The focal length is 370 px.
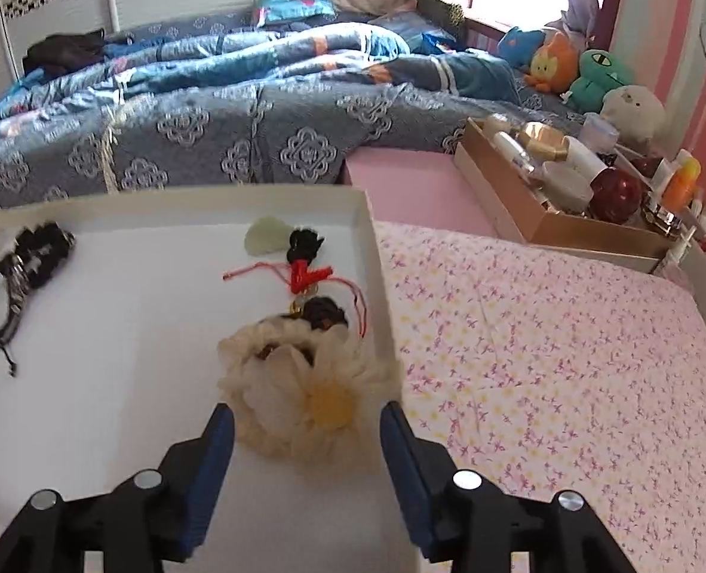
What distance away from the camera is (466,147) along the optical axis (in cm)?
50.7

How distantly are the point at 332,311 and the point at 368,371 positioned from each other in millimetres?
44

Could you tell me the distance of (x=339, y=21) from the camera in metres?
1.602

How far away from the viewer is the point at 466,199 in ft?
1.585

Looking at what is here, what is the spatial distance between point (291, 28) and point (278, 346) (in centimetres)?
190.3

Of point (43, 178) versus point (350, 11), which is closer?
point (43, 178)

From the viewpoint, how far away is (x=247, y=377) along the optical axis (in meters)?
0.156

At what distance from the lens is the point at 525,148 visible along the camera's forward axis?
41.7cm

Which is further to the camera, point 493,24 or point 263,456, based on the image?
point 493,24

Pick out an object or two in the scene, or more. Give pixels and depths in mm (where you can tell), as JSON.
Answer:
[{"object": "red-tasselled charm", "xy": [304, 276], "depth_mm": 206}, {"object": "pale green pendant", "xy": [266, 234], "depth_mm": 245}, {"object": "cream flower hair tie", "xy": [304, 393]}]

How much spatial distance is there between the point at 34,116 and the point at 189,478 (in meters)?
1.524

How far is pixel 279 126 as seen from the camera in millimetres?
495

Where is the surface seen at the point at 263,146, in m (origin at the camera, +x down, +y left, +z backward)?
(-0.210, 0.128, -0.508)

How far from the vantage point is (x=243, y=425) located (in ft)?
0.520

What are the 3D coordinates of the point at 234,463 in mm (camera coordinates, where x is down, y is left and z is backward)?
(84, 54, -153)

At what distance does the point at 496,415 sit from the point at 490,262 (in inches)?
4.74

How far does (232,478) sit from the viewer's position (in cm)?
14.8

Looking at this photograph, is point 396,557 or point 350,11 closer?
point 396,557
